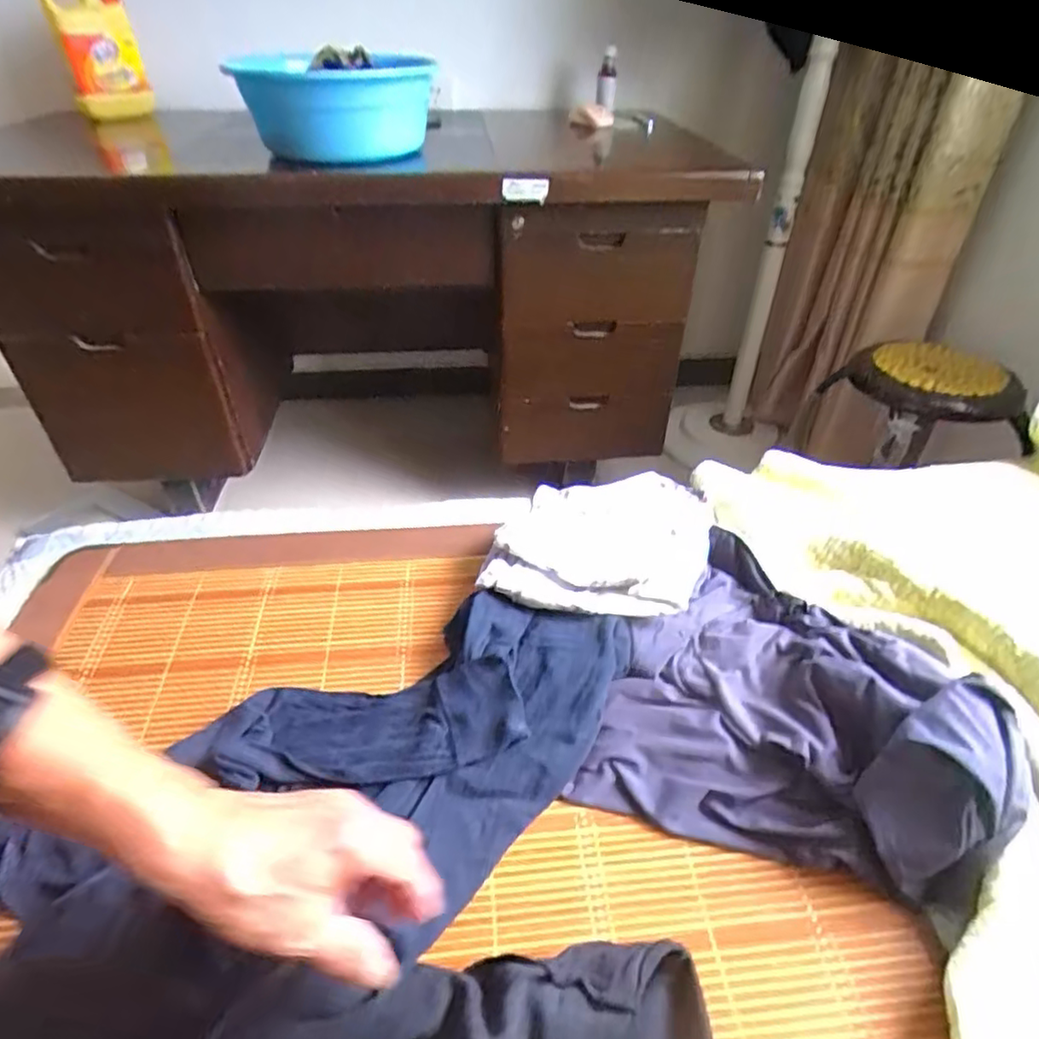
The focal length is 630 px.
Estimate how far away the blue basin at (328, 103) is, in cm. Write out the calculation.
Edge pixels: (219, 68), (437, 68)
Actual span ≈ 36.9 cm
Span in pixels = 437 − 219 = 218 px
Distance from the camera = focal length × actual span ÷ span in pixels = 630 × 36.9 ÷ 218 = 106.6 cm
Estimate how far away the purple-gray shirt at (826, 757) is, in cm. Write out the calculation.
Edge pixels: (631, 654), (1026, 816)
Actual span ≈ 36.2 cm
Span in pixels = √((1026 − 631)² + (816 − 654)²) = 427 px
Distance from the camera = focal length × actual span ÷ span in pixels = 630 × 36.2 ÷ 427 = 53.4 cm
